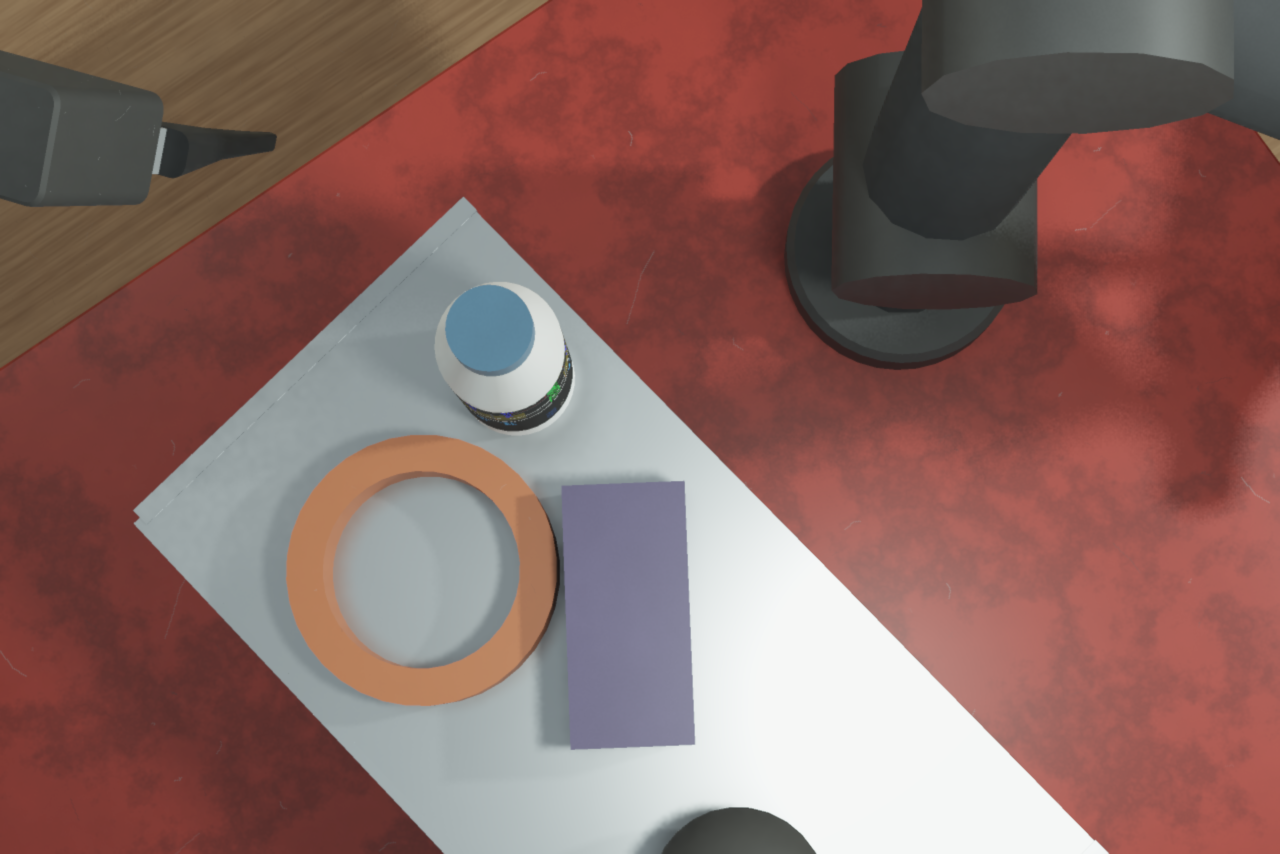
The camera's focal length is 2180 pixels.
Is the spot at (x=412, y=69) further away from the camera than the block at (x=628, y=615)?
yes
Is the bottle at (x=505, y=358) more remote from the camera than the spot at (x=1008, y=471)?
no
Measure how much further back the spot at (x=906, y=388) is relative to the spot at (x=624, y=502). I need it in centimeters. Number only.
35.7
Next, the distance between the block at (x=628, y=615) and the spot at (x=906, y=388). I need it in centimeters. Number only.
40.2
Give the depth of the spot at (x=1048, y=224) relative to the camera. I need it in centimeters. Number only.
119.0
